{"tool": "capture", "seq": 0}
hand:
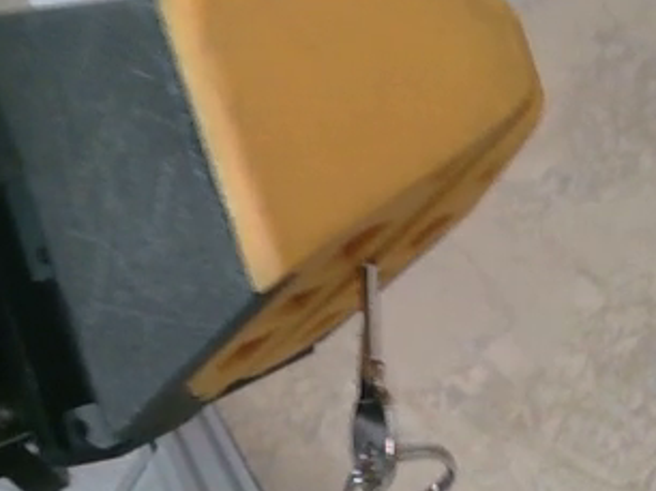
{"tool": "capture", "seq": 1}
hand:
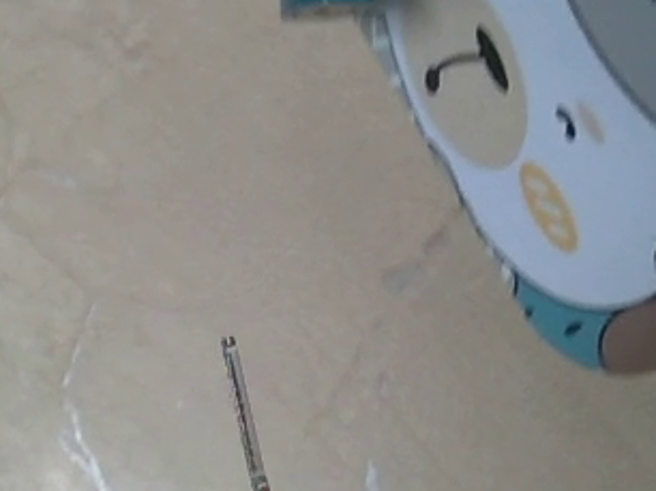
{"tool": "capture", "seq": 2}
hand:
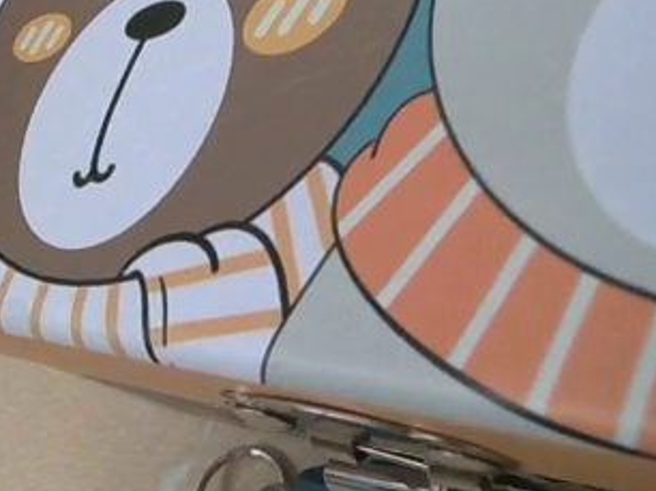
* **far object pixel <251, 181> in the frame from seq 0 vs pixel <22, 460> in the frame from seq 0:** pixel <22, 460> in the frame from seq 0
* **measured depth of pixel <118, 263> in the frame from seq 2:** 6 cm
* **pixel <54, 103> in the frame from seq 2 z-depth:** 8 cm
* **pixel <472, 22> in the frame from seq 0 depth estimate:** 10 cm
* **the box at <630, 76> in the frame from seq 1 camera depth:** 8 cm
